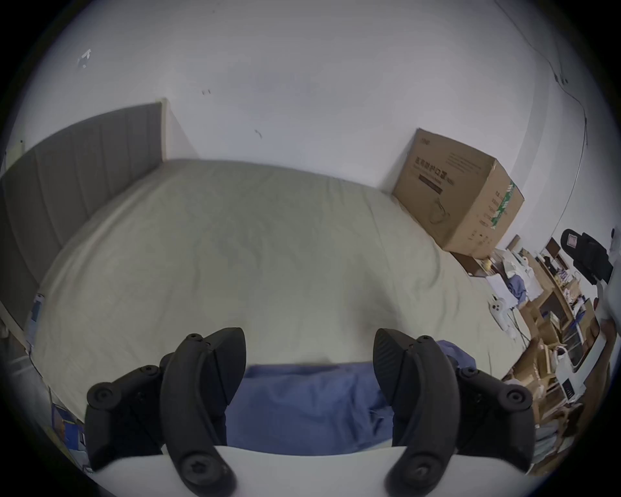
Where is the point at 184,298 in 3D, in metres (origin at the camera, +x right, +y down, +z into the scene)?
(-0.233, 0.091, 0.280)

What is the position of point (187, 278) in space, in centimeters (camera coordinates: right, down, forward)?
(-24.7, 5.8, 31.4)

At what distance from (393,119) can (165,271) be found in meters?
1.264

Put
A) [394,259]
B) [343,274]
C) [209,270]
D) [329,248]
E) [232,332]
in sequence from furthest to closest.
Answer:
[394,259] → [329,248] → [343,274] → [209,270] → [232,332]

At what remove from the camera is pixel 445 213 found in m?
0.724

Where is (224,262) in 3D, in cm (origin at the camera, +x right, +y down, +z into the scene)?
(-18.7, 3.0, 37.1)

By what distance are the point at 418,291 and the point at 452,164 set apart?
0.693 metres

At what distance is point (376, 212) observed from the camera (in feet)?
2.589

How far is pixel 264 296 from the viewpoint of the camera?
13.26 inches

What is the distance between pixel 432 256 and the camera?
0.629 meters

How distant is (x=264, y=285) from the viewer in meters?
0.355

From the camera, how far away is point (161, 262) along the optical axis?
0.317 m

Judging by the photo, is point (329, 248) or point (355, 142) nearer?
point (329, 248)

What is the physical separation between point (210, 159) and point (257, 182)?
1.475 feet

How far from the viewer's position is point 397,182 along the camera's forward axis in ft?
3.676

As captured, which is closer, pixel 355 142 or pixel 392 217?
pixel 392 217

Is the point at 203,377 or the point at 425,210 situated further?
the point at 425,210

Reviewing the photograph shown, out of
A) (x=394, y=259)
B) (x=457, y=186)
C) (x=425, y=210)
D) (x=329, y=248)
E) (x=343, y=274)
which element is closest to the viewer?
(x=343, y=274)

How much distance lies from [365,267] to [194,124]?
112.1 cm

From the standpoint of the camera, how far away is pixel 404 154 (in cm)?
100.2

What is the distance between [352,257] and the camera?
495 mm

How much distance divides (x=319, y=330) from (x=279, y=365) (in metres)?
0.097

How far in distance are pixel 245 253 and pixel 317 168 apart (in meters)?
0.816
